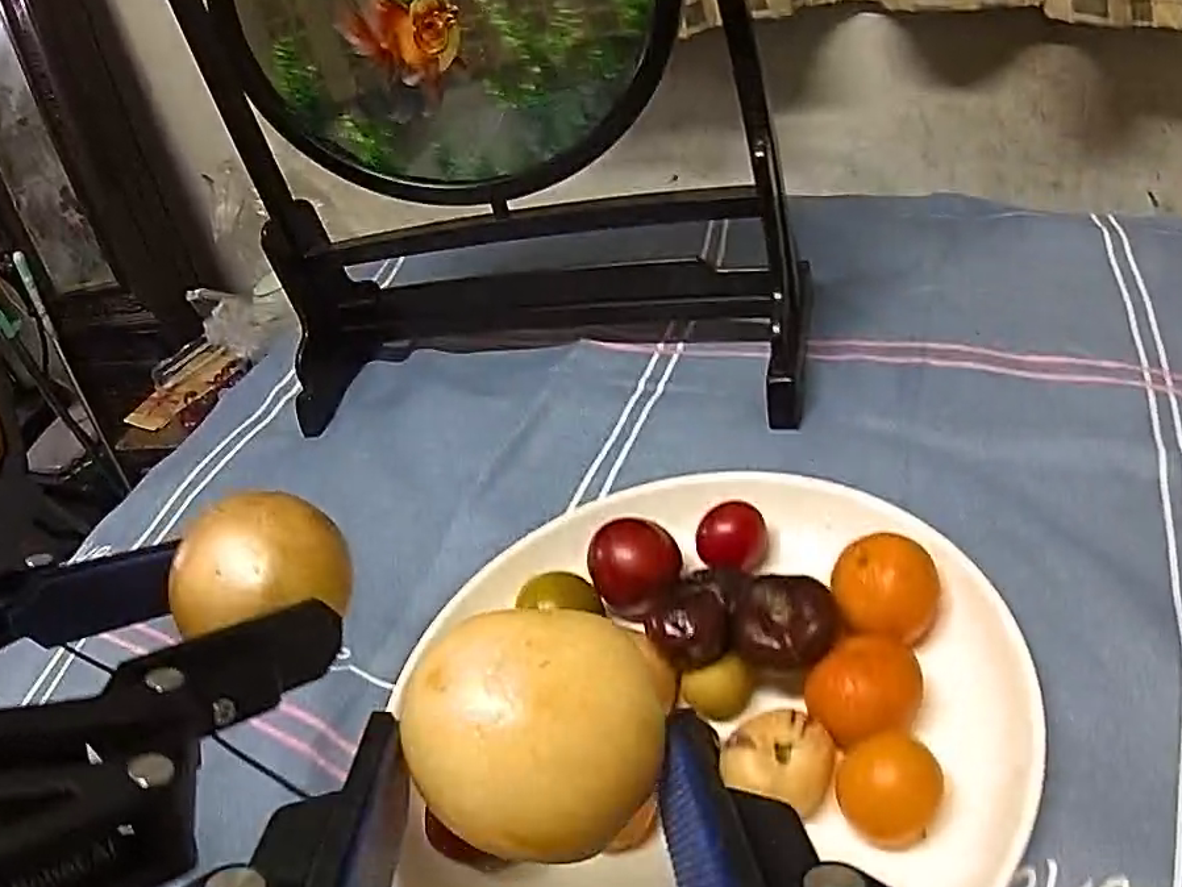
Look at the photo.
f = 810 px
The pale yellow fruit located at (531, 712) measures 37 mm across.
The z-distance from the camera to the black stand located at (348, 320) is 595 mm.
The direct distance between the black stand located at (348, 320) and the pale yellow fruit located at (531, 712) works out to 544 mm.
